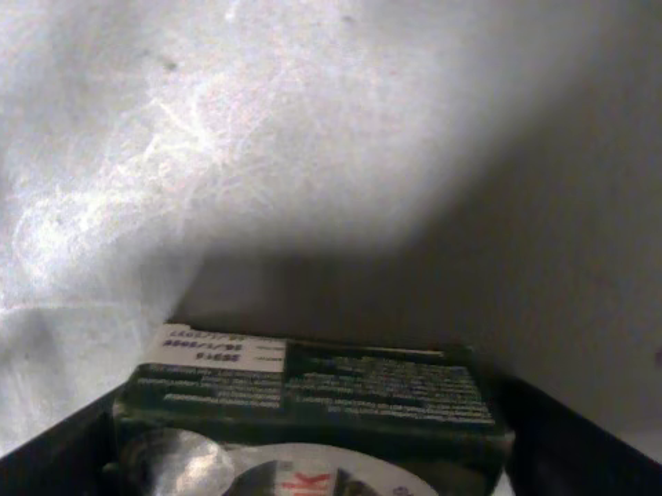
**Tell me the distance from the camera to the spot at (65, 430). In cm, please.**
Approximately 6.7 centimeters.

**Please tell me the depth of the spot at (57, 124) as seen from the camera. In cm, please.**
Its depth is about 7.3 centimeters.

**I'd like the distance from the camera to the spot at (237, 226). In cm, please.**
Roughly 8.1 centimeters.

